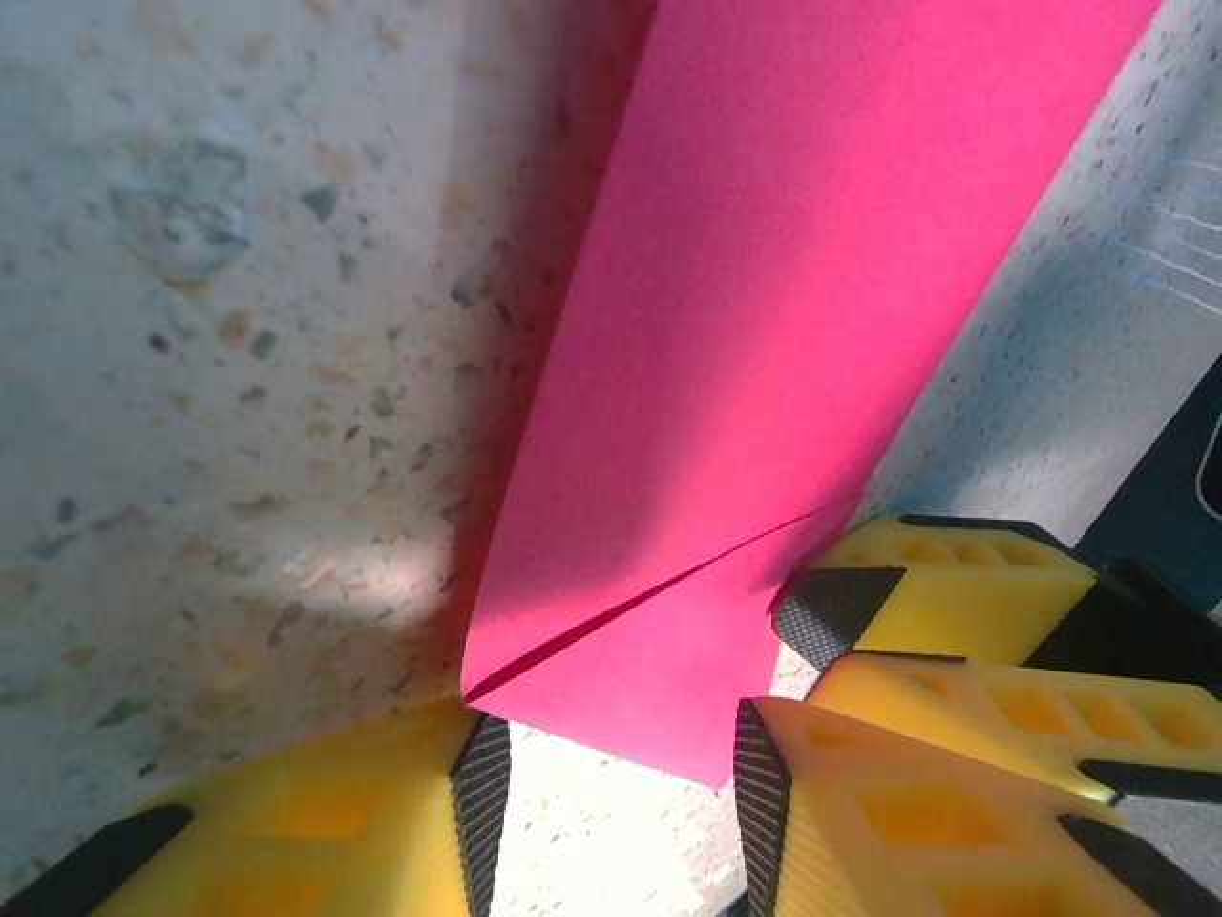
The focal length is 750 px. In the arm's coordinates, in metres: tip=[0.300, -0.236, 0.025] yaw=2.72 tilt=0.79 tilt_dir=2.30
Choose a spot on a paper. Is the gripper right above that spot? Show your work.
Paper: pixel (764, 344)
Where the gripper would land: (561, 668)
Offset right in the image ≈ 0.034 m
Offset up in the image ≈ 0.037 m
Image right, in the arm's axes = (cos(yaw), sin(yaw)) = (cos(2.72), sin(2.72)) = (-0.912, 0.409)
Image up, in the arm's axes = (-sin(yaw), cos(yaw)) = (-0.409, -0.912)
Move = offset right · image right + offset up · image up = 0.034 · (-0.912, 0.409) + 0.037 · (-0.409, -0.912) = (-0.046, -0.020) m
New position = tip + move = (0.300, -0.236) + (-0.046, -0.020) = (0.254, -0.256) m
Distance to move = √((-0.046)² + (-0.020)²) = 0.050 m
Lined up (within 0.02 m)? 0.050 ≥ 0.02, so no
